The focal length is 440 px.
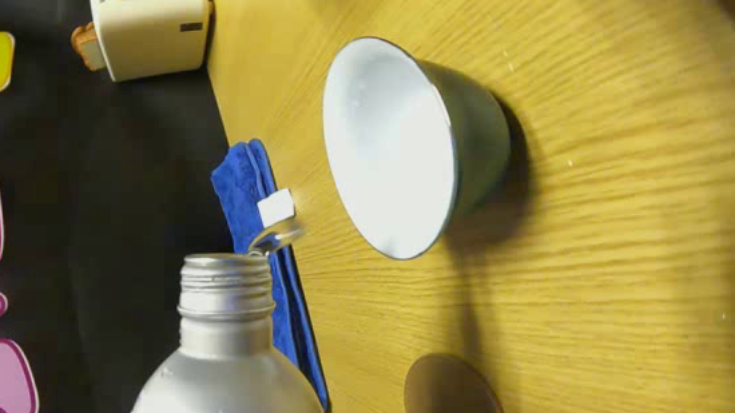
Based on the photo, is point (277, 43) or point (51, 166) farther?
point (51, 166)

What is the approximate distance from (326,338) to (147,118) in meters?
0.437

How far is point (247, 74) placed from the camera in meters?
0.445

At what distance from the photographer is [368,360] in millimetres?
290

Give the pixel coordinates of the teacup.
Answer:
[409, 147]

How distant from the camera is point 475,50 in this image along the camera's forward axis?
15.2 cm

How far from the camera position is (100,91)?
1.711ft

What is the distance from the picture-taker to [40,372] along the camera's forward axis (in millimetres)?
339

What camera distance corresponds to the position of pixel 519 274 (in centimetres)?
15.7

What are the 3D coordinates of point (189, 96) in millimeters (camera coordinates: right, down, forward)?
(-257, -201, 598)

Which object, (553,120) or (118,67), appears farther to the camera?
(118,67)

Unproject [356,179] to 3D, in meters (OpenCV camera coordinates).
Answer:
(-0.004, -0.011, 0.156)

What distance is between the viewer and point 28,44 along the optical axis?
45.8cm

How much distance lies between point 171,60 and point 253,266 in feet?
1.864

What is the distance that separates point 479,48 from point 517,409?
0.161m

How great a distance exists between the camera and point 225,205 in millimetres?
530

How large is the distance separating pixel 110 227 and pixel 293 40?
34.9 centimetres

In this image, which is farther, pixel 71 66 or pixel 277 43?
pixel 71 66
